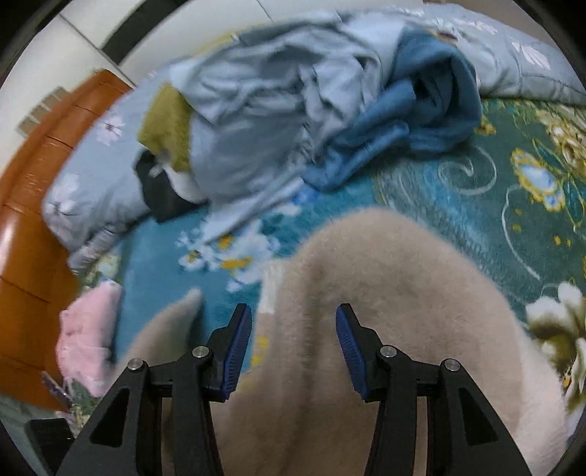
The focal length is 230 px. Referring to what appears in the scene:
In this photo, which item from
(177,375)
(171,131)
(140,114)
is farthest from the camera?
(140,114)

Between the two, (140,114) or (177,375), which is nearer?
(177,375)

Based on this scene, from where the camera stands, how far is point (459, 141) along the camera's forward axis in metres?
0.168

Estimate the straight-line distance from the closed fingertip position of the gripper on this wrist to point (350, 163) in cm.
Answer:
15.6

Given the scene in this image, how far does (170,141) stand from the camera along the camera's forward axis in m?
0.242

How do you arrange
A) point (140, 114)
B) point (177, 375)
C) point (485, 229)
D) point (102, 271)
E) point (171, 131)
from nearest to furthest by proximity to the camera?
point (177, 375), point (485, 229), point (171, 131), point (102, 271), point (140, 114)

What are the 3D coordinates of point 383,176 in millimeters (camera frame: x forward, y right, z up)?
(206, 92, 77)

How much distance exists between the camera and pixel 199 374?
0.063 m

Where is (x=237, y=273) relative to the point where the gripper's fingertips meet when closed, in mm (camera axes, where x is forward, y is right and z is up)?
(119, -64, 13)

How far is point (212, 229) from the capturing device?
29.1 cm

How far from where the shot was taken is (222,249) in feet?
0.905

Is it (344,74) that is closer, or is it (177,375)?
(177,375)

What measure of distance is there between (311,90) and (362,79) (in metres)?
0.050

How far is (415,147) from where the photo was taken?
7.19 inches

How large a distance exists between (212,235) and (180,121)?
0.512 feet

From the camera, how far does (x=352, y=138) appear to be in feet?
0.620

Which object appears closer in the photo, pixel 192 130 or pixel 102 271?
pixel 192 130

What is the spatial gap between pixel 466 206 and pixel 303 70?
0.669ft

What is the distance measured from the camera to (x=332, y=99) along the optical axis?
0.168 metres

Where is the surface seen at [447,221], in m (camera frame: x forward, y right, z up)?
(0.160, 0.134, 0.027)

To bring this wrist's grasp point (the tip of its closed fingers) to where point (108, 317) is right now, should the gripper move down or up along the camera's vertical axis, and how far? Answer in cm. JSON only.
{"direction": "down", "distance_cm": 8.9}

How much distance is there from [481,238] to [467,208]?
31mm

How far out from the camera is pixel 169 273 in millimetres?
312

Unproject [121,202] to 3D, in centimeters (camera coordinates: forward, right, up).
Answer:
(39.2, -38.6, 11.3)

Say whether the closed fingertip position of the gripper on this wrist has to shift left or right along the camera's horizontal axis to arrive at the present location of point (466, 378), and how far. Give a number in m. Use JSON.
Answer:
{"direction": "right", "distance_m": 0.060}

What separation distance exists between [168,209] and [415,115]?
39.1 cm

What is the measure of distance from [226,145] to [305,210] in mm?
114
